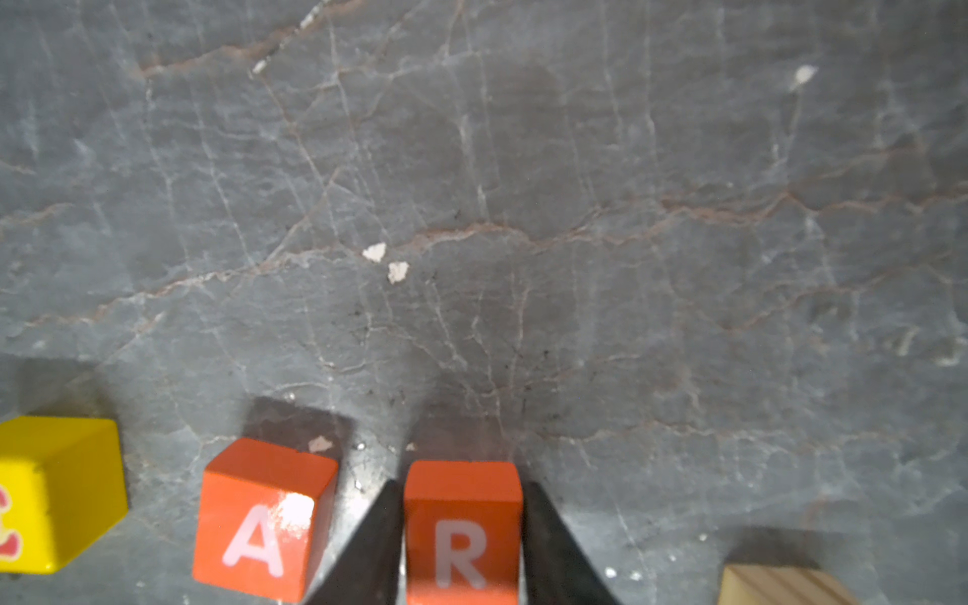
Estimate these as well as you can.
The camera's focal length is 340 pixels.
Give the horizontal offset in the image from the fingertips to the block at x=262, y=516. Give it in millimeters.
Answer:
Around 51 mm left.
